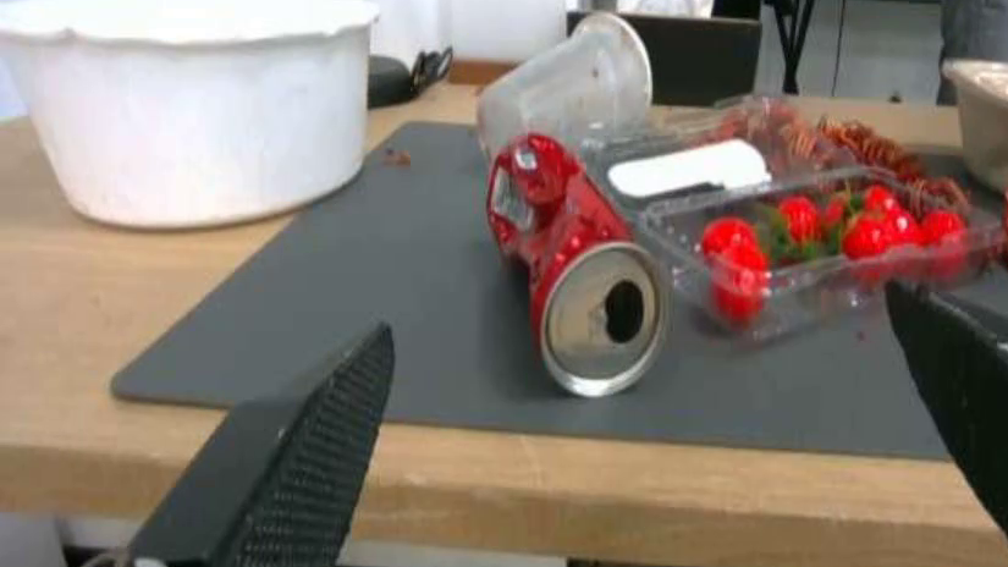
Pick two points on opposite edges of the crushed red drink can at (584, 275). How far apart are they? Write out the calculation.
Real size ≈ 13.2 cm
Edges: (529, 135), (628, 385)
Apparent size = √((628 - 529)² + (385 - 135)²) = 269 px
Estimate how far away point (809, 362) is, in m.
0.28
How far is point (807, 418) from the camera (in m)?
0.24
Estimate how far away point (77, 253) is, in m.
0.34
